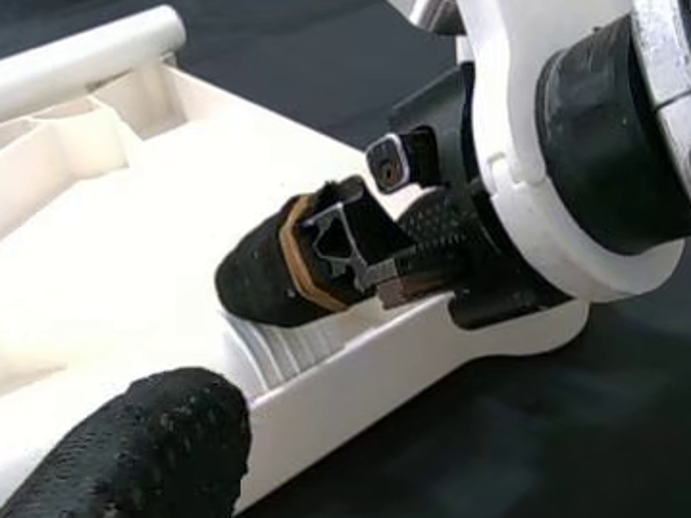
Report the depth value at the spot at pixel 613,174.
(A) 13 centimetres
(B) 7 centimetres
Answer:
(A)
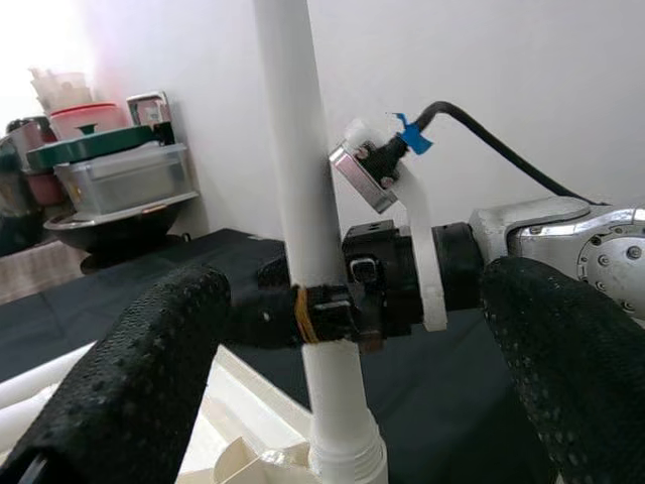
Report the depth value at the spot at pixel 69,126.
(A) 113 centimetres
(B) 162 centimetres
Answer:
(A)
